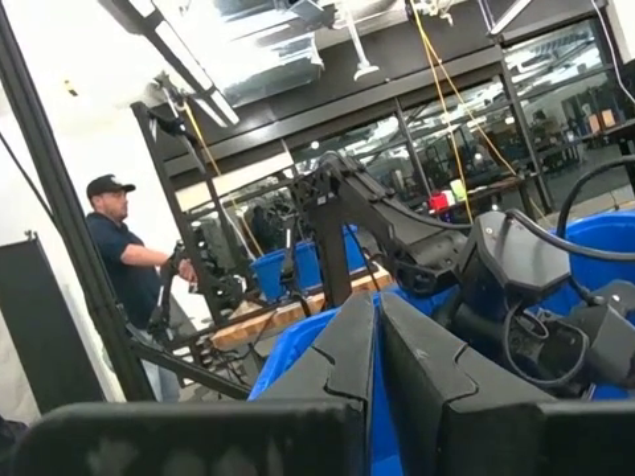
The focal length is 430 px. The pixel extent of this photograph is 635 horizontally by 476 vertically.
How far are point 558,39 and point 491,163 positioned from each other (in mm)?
1635

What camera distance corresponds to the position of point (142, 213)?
3.759 m

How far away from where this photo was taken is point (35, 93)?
2.325ft

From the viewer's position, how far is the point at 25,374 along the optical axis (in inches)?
132.33

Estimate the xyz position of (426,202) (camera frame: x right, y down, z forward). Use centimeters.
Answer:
(119.8, -38.3, 465.0)

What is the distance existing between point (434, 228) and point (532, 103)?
5.144 metres

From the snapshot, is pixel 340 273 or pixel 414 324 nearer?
pixel 414 324

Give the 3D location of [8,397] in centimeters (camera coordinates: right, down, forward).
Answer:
(-223.6, 115.9, 324.8)

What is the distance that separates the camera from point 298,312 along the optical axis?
1.778 meters

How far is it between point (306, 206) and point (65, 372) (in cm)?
368.3

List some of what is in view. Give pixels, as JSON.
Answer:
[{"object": "person", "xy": [122, 271]}]

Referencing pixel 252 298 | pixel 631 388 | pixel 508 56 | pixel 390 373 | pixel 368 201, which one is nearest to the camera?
pixel 390 373

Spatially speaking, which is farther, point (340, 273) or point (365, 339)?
point (340, 273)

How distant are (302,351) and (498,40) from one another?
17.286ft

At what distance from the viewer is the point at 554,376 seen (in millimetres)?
322

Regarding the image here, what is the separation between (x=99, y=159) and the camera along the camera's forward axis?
12.583ft

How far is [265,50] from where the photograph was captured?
3.945 meters

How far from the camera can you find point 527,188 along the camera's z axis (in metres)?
4.683
